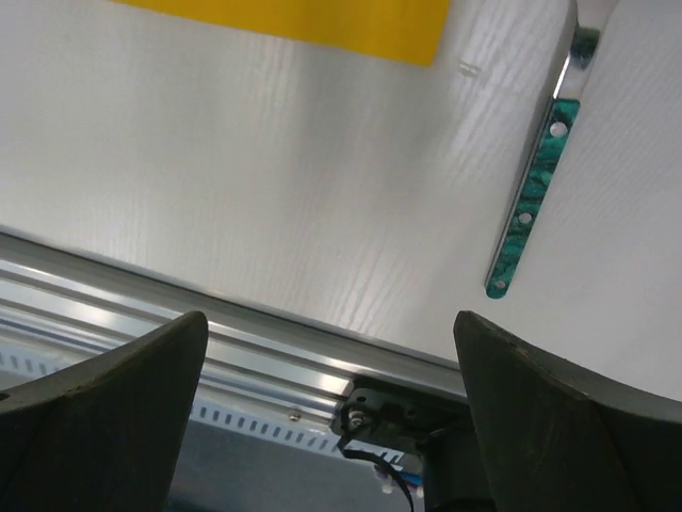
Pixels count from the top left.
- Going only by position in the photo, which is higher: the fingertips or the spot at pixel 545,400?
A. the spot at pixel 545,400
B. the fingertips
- B. the fingertips
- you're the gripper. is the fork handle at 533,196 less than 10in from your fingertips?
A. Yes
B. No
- A. Yes
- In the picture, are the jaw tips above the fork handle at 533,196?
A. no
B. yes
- A. no
